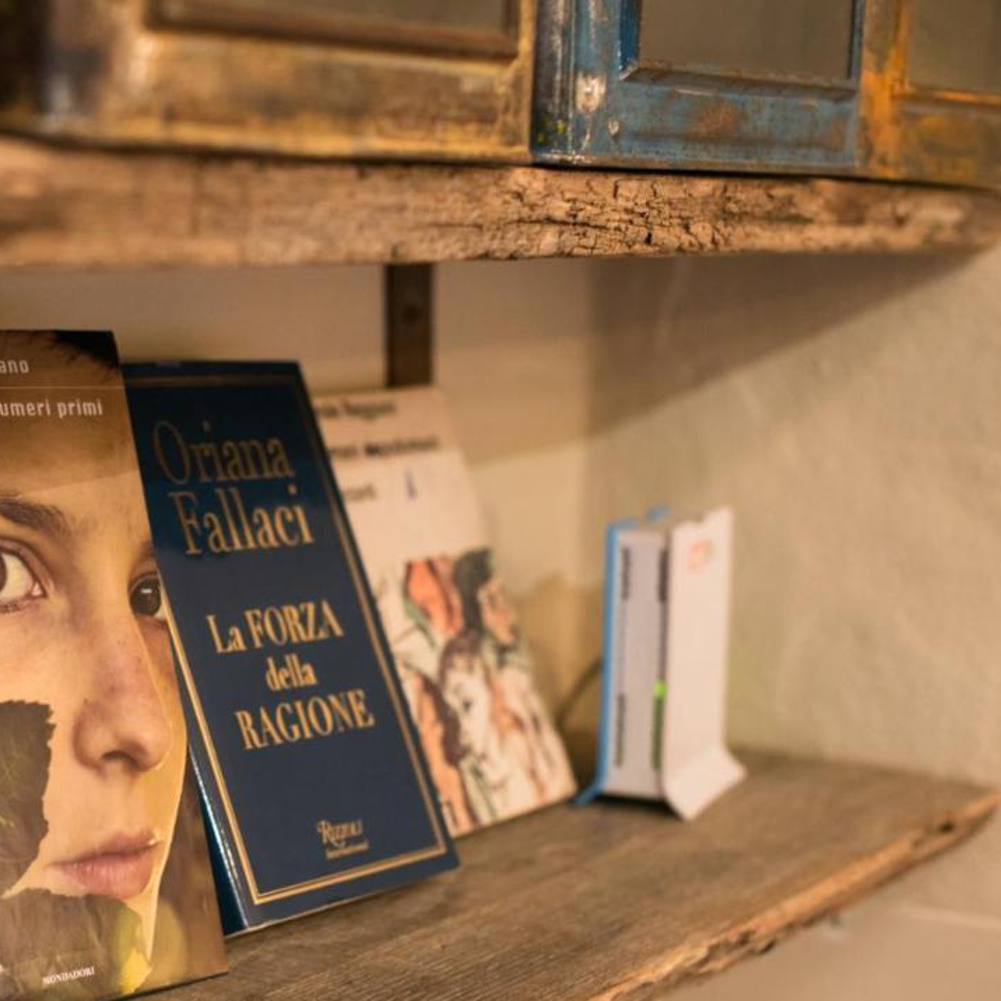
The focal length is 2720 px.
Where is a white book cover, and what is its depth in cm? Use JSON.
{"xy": [443, 606], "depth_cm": 107.5}
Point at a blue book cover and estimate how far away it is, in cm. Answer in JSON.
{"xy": [280, 646], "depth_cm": 96.4}
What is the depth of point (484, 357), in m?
1.161
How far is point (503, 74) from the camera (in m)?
0.815
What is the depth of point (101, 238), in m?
0.720
